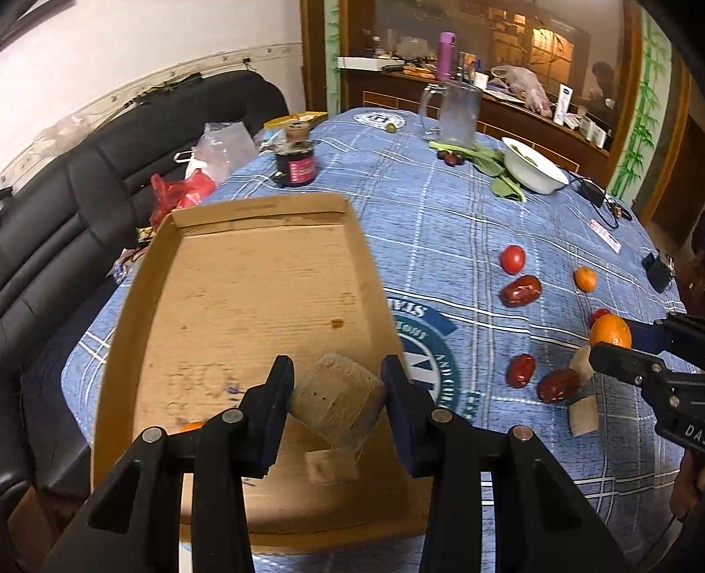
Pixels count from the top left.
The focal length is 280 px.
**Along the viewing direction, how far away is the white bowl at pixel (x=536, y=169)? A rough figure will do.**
365 millimetres

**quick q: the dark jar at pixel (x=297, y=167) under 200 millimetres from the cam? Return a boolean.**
False

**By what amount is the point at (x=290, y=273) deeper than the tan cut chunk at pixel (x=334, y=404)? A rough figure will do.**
164 millimetres

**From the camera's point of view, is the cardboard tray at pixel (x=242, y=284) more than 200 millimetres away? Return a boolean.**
True

